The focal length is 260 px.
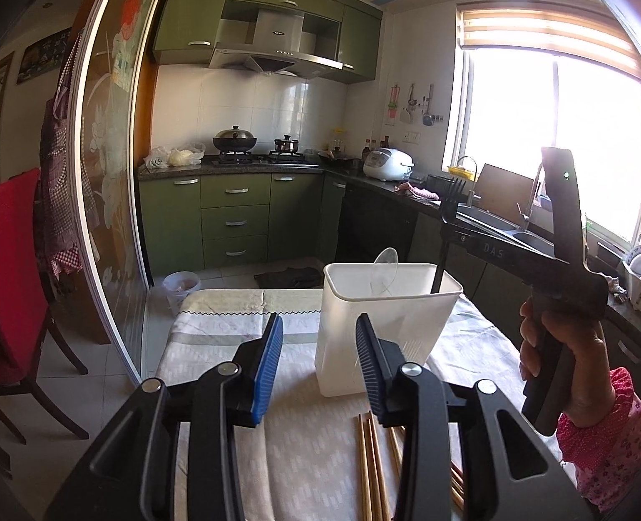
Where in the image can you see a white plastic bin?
(383, 332)

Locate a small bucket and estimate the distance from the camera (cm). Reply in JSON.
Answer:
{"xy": [181, 284], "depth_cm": 138.9}

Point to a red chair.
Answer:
[13, 277]

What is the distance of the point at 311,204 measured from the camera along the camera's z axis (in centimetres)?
184.2

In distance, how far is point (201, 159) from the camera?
64.85 inches

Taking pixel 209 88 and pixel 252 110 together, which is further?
pixel 252 110

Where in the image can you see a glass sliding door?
(108,194)

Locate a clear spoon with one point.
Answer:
[385, 269]

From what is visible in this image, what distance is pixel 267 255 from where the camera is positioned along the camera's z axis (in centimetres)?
187.3

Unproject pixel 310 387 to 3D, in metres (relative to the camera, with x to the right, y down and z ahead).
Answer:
(-0.012, 0.161, 0.296)

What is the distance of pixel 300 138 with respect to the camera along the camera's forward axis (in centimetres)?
209.4

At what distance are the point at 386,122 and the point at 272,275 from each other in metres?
1.533

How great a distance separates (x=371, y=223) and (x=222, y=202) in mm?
935

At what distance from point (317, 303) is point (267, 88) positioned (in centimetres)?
203.2

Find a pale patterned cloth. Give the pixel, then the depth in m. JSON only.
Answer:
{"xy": [221, 340], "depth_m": 0.347}

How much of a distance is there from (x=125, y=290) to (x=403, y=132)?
6.759 feet

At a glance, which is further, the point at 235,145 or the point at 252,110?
the point at 252,110

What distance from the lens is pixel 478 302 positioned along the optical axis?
87.8 cm

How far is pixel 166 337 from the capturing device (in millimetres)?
1173

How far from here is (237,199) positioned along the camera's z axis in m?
1.566

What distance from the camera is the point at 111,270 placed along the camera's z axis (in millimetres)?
749

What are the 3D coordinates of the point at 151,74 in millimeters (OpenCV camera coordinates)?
(-1236, -1361, 1184)

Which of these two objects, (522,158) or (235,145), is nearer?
(522,158)
